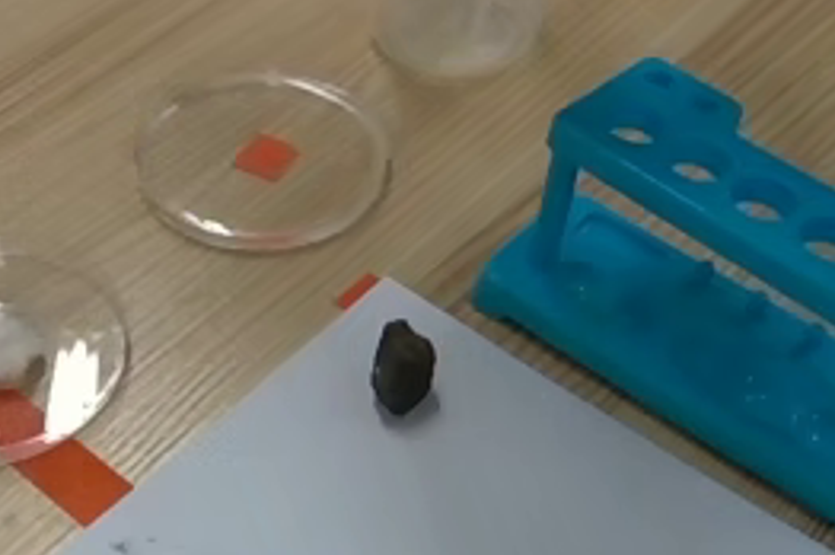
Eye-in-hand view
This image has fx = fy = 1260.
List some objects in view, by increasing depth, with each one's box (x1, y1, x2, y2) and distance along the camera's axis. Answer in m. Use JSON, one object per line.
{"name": "dark brown rock", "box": [370, 319, 437, 418], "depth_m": 0.374}
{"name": "clear petri dish", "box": [137, 73, 389, 252], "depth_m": 0.464}

